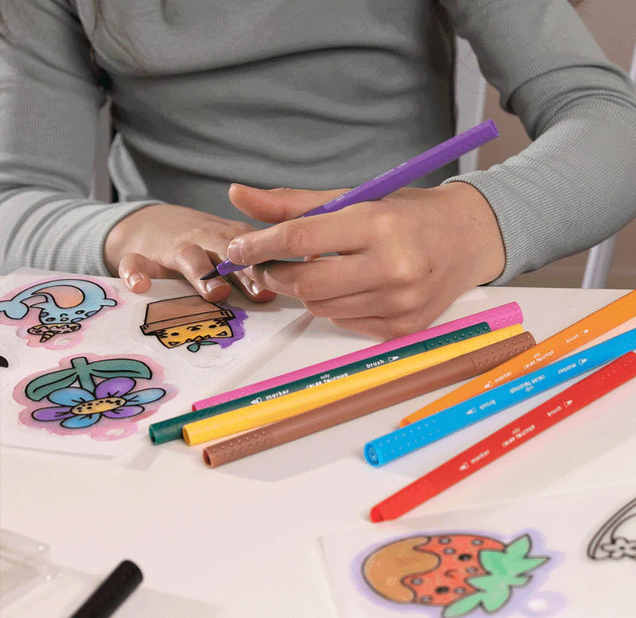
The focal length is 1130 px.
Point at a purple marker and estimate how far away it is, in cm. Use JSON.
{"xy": [394, 179], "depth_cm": 54.1}
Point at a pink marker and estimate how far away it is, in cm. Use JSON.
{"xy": [488, 317], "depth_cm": 56.1}
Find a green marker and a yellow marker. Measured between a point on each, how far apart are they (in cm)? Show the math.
Green marker: at (310, 381), depth ≈ 49.9 cm
Yellow marker: at (333, 391), depth ≈ 49.7 cm
Gap across the image ≈ 1.1 cm
Depth gap = 49.9 − 49.7 = 0.2 cm
Distance = √(gap across the image² + depth gap²) = √(1.1² + 0.2²) = 1.1 cm
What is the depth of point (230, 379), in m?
0.520
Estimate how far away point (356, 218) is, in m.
0.540
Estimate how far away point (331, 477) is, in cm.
45.7
